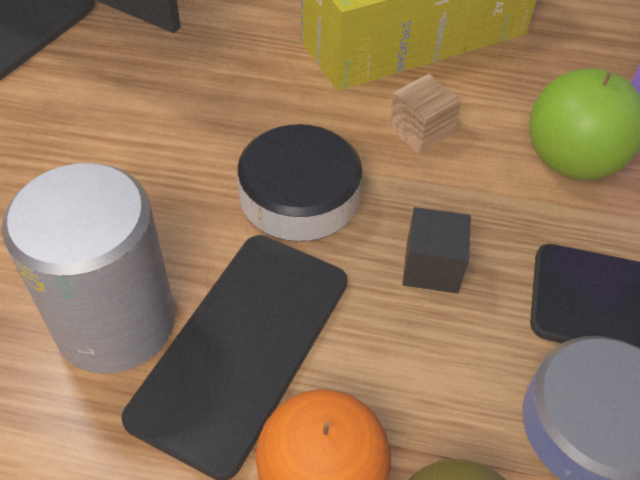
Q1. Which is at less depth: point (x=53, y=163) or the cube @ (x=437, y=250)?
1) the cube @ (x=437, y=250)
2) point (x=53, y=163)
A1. 1)

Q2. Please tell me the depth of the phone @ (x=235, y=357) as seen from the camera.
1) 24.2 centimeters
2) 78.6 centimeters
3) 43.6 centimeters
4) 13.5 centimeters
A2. 3)

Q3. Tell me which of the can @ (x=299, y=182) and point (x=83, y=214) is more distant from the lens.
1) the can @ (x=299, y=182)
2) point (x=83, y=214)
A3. 1)

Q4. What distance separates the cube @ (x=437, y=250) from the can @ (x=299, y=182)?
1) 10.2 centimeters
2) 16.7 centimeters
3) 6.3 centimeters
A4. 1)

